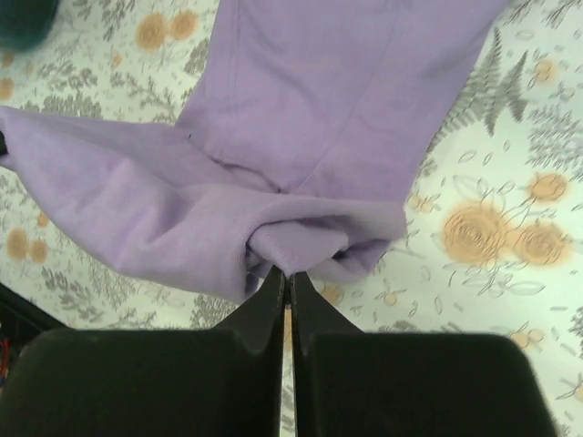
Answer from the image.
pixel x=325, y=108 z-depth (mm): 287
estimated depth of pixel x=425, y=207 (mm): 269
range pixel x=442, y=171 to pixel x=316, y=37 (mm): 150
Euclidean pixel x=325, y=108–pixel x=523, y=79 (mm): 141
Euclidean pixel x=425, y=207–pixel x=360, y=34 (mm): 146
range to pixel x=316, y=37 (mm): 295
viewer distance to pixel x=274, y=308 (mm): 94
measured depth of pixel x=360, y=34 (mm): 281
